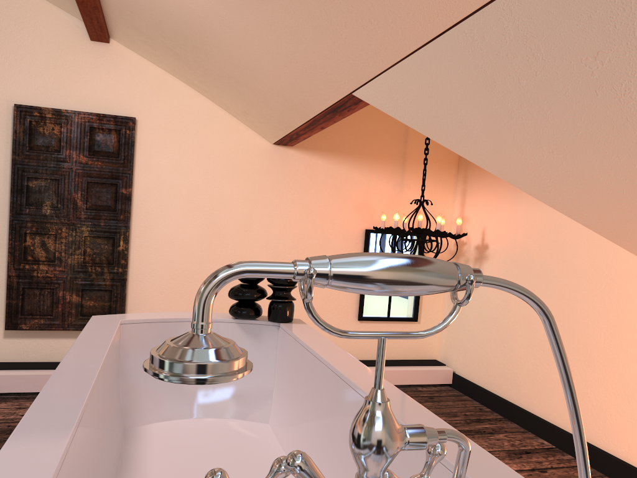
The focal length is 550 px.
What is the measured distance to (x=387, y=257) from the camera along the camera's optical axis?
392 mm

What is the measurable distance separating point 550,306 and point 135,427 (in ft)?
7.06

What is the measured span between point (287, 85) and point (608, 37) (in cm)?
160

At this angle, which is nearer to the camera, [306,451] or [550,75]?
[550,75]

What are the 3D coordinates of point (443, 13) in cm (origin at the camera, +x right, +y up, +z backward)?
(31, 61, -137)

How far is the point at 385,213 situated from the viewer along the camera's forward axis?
3.81 metres

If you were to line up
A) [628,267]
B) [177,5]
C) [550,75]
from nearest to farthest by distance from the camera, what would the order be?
[550,75] < [177,5] < [628,267]

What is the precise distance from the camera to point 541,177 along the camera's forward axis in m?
1.45

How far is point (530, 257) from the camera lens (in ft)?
10.2

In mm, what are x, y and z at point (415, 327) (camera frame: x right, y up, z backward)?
(698, -478, -3953)

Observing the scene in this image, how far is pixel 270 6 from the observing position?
187cm

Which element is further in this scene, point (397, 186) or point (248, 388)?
point (397, 186)

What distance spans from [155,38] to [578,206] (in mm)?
2335

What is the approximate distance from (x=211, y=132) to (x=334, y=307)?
1404 mm

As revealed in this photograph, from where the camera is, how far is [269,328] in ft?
7.11

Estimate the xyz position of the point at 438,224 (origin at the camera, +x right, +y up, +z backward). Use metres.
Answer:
(0.71, 0.22, -3.25)

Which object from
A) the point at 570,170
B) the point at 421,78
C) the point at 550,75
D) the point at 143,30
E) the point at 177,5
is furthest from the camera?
the point at 143,30

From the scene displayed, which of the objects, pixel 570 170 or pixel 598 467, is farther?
pixel 598 467

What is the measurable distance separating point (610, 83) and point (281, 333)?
55.2 inches

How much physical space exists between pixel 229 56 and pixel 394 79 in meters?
1.05

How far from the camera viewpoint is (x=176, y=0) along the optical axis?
7.40ft

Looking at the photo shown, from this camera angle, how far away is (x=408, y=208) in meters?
3.85

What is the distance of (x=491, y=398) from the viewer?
337cm
